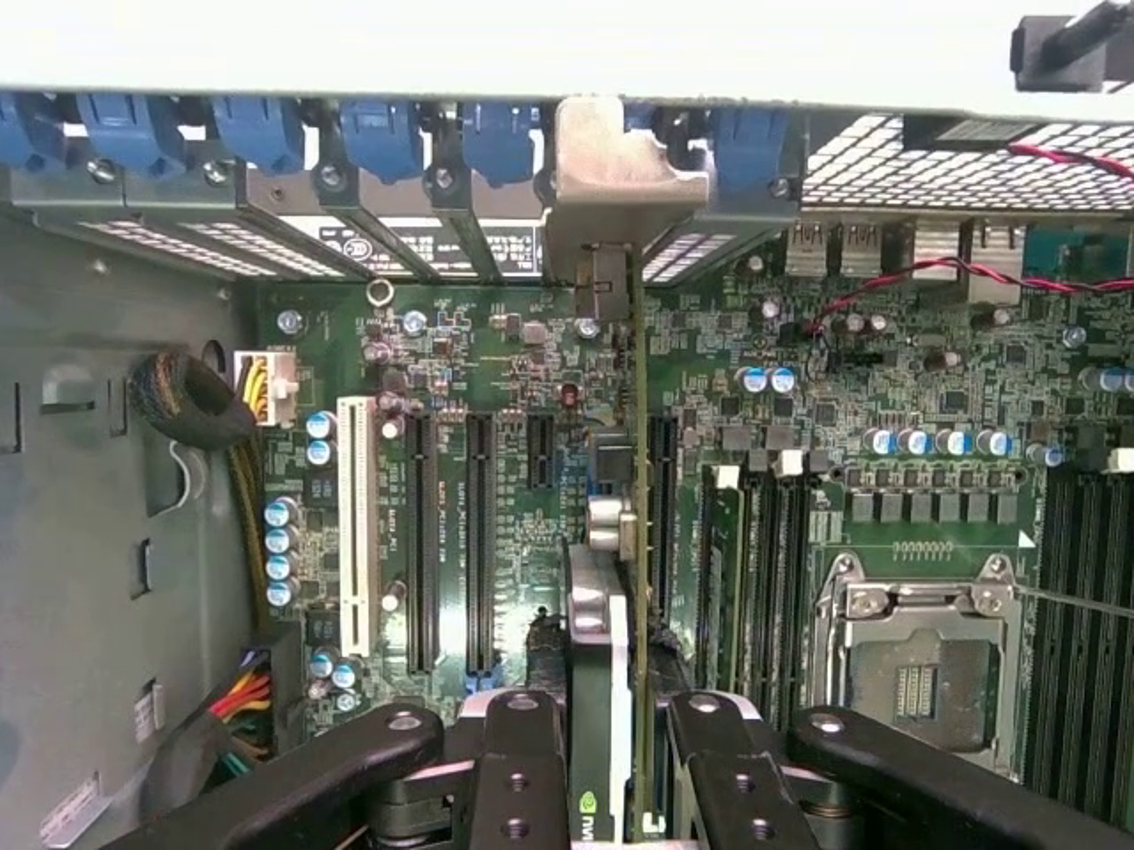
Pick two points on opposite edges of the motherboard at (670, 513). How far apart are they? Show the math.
Real size ≈ 30.2 cm
Opposite edges: (269, 475), (1120, 557)
Apparent size = √((1120 − 269)² + (557 − 475)²) = 855 px
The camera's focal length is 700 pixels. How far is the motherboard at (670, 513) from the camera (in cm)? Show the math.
Depth = focal length × real size / apparent size = 700 × 30.2 / 855 = 24.7 cm
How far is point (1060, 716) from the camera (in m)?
0.253
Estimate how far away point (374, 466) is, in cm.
23.5
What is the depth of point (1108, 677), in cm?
25.2
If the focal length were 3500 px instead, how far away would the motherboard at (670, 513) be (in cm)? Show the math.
Depth = focal length × real size / apparent size = 3500 × 30.2 / 855 = 123.6 cm
